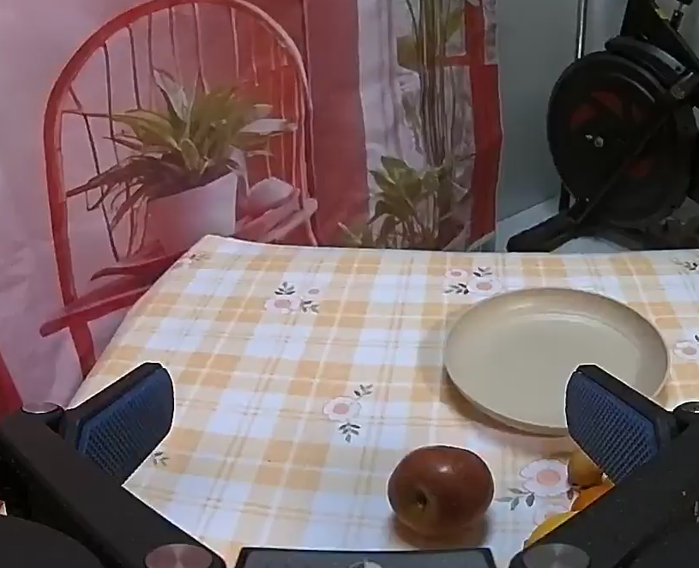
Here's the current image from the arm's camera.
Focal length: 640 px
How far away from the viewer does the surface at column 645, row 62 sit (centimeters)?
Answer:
136.6 centimetres
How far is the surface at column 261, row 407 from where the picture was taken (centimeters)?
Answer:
53.6 centimetres
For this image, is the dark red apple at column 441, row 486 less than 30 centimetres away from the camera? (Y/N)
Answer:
N
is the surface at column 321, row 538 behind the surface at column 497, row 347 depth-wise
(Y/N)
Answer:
N
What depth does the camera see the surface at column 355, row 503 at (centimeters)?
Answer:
44.0 centimetres
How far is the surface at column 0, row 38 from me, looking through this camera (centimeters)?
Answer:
57.6 centimetres
